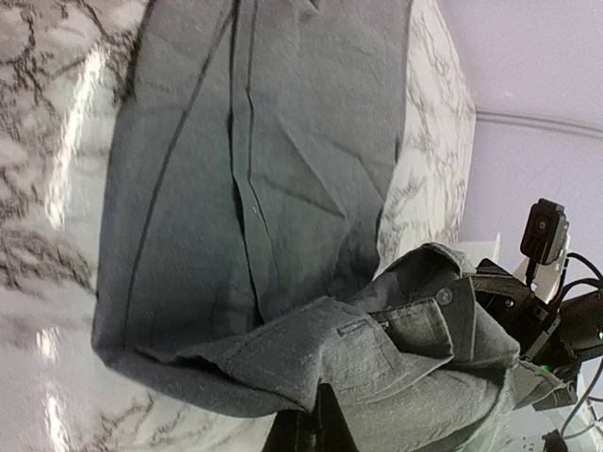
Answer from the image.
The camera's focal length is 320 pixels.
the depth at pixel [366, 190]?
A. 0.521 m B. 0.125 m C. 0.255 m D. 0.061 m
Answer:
C. 0.255 m
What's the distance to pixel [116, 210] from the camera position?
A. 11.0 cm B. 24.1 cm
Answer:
A. 11.0 cm
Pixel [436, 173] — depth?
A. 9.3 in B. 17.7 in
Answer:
B. 17.7 in
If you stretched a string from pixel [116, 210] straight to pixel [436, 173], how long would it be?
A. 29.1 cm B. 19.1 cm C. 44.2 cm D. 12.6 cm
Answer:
C. 44.2 cm
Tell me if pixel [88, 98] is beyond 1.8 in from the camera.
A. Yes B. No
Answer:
A. Yes
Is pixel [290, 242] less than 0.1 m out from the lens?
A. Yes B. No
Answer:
B. No
